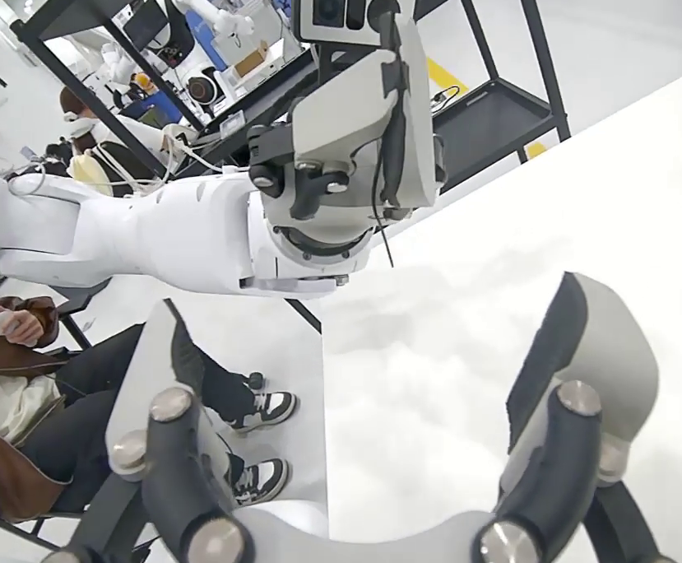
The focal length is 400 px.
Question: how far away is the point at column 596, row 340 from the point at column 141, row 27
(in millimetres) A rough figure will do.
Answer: My estimate is 2516 mm.

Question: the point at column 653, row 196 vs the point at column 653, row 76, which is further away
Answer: Probably the point at column 653, row 76.

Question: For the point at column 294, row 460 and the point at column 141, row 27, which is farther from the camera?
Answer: Farther: the point at column 141, row 27

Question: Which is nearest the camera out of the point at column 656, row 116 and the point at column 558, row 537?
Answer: The point at column 558, row 537 is nearer.

